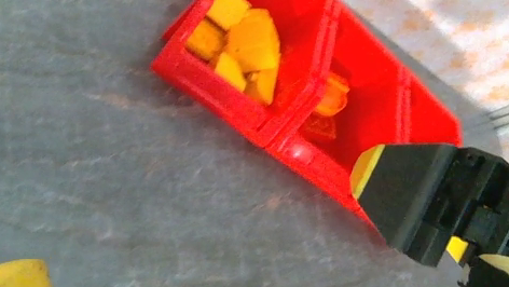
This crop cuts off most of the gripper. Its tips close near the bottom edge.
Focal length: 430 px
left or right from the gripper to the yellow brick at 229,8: Left
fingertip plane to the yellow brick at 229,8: 32.6 centimetres
